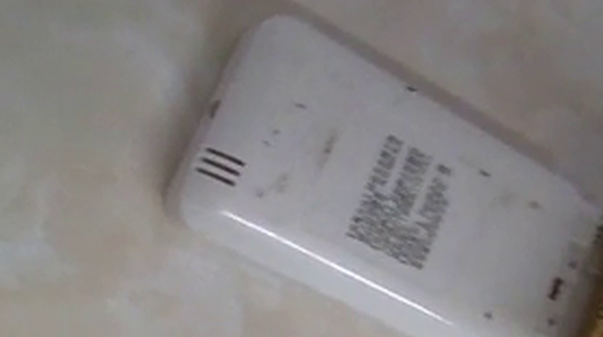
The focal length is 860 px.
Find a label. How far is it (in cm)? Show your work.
Location: (403, 209)
Edge pixels: (383, 252), (424, 154)
Size in pixels = √((424 - 383)² + (252 - 154)²) = 106 px
Real size ≈ 2.5 cm
Depth = focal length · real size / size in pixels = 860 · 2.5 / 106 = 20.3 cm
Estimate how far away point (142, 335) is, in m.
0.189
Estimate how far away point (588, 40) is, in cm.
24.4
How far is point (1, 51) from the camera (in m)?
0.179
